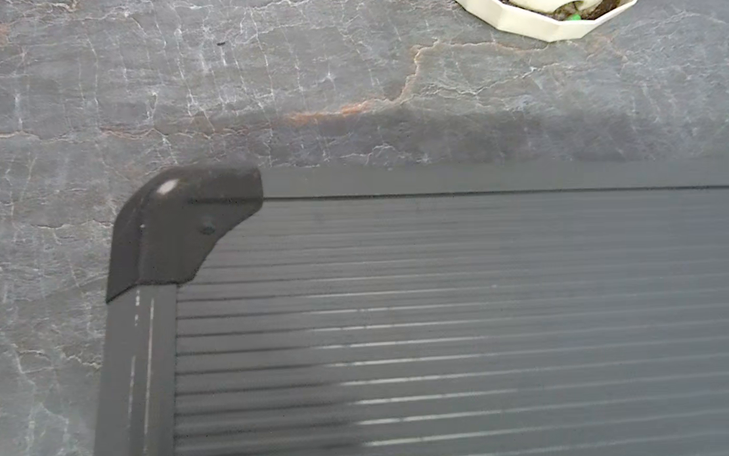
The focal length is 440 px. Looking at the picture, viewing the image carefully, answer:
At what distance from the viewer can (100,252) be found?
8.36 inches

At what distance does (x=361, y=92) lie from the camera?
29.8 cm

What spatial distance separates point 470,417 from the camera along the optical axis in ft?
0.421

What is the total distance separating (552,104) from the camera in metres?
0.337

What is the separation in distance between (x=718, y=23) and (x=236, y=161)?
384mm

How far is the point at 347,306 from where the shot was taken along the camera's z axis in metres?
0.135

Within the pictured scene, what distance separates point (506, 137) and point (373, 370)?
22.7cm

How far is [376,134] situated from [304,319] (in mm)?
181

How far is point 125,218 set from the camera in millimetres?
134

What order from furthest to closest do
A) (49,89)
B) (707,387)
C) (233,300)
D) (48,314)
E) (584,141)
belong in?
(584,141)
(49,89)
(48,314)
(707,387)
(233,300)

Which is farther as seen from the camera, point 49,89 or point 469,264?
point 49,89

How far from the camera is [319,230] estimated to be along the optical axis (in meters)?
0.145

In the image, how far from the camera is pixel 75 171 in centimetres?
22.4

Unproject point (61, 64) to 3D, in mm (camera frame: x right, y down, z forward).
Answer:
(-183, -94, 244)

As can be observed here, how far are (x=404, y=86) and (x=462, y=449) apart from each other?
0.766ft

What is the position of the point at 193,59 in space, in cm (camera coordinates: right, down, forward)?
(-10.9, -10.0, 27.1)

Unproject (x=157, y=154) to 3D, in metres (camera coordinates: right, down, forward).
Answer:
(-0.120, -0.041, 0.242)

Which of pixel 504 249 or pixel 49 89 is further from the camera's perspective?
pixel 49 89

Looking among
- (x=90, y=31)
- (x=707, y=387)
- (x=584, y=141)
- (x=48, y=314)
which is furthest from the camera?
(x=584, y=141)

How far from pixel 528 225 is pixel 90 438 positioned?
0.205 meters

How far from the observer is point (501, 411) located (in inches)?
5.19

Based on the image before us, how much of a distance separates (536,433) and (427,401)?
0.101ft
